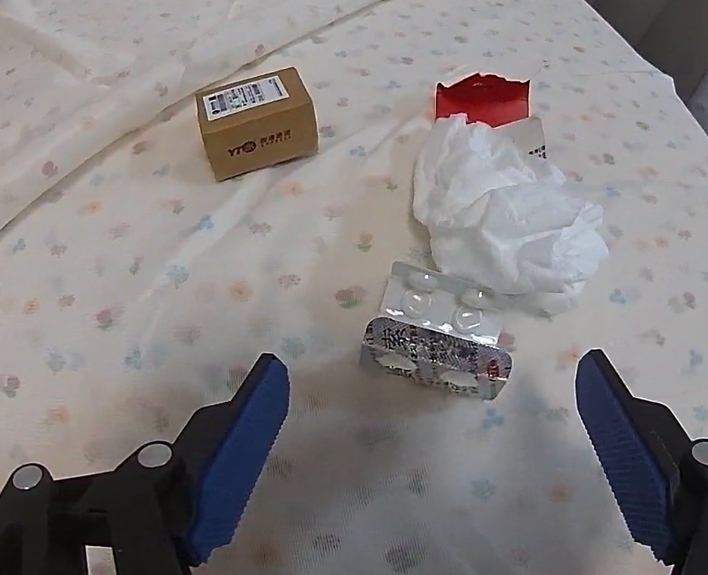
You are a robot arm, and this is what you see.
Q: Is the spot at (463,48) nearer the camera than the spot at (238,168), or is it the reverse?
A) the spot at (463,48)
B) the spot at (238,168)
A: B) the spot at (238,168)
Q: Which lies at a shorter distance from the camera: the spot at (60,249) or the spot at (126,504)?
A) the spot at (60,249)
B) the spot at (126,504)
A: B) the spot at (126,504)
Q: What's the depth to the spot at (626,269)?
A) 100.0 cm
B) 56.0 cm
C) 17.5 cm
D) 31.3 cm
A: C) 17.5 cm
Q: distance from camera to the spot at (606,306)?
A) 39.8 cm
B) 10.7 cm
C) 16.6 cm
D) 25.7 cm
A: C) 16.6 cm
